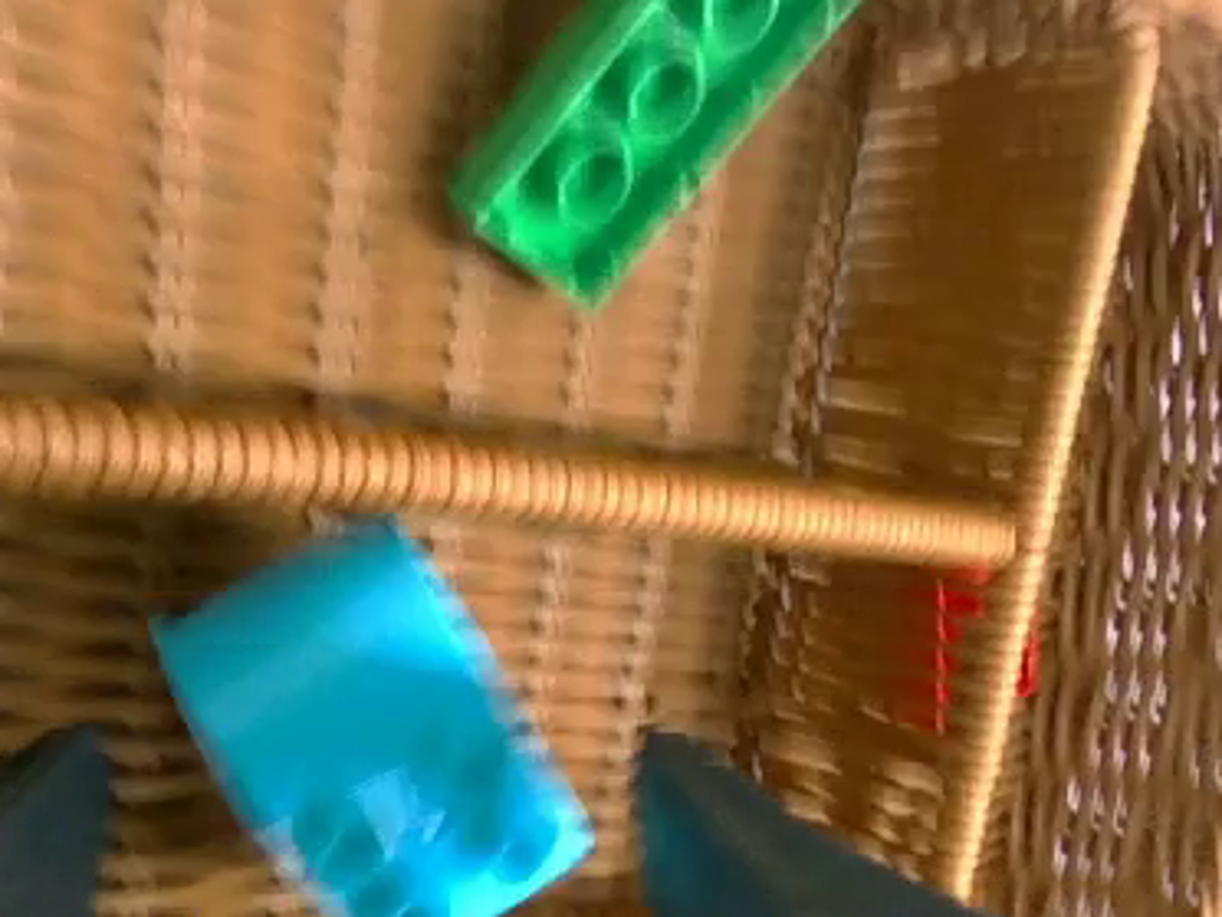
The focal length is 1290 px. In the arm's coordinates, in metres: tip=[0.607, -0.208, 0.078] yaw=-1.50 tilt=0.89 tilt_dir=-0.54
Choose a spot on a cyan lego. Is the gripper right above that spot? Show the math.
Cyan lego: at (369, 754)
Going straight down, the gripper lands at: (343, 744)
Error right in the image ≈ 0.003 m
Error up in the image ≈ -0.002 m
Image right, in the arm's axes = (cos(yaw), sin(yaw)) = (cos(-1.50), sin(-1.50)) = (0.071, -0.997)
Image up, in the arm's axes = (-sin(yaw), cos(yaw)) = (0.997, 0.071)
Move = error right × image right + error up × image up = 0.003 × (0.071, -0.997) + (-0.002) × (0.997, 0.071) = (-0.002, -0.003) m
Goal = tip + move = (0.607, -0.208) + (-0.002, -0.003) = (0.605, -0.211) m
Distance to move = √((-0.002)² + (-0.003)²) = 0.004 m
Lined up (within 0.02 m)? 0.004 < 0.02, so yes
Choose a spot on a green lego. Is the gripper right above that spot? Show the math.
Green lego: at (661, 60)
Going straight down, the gripper lands at: (343, 744)
Error right in the image ≈ 0.060 m
Error up in the image ≈ 0.086 m
Image right, in the arm's axes = (cos(yaw), sin(yaw)) = (cos(-1.50), sin(-1.50)) = (0.071, -0.997)
Image up, in the arm's axes = (-sin(yaw), cos(yaw)) = (0.997, 0.071)
Move = error right × image right + error up × image up = 0.060 × (0.071, -0.997) + 0.086 × (0.997, 0.071) = (0.090, -0.054) m
Goal = tip + move = (0.607, -0.208) + (0.090, -0.054) = (0.697, -0.262) m
Distance to move = √(0.090² + (-0.054)²) = 0.105 m
Lined up (within 0.02 m)? 0.105 ≥ 0.02, so no
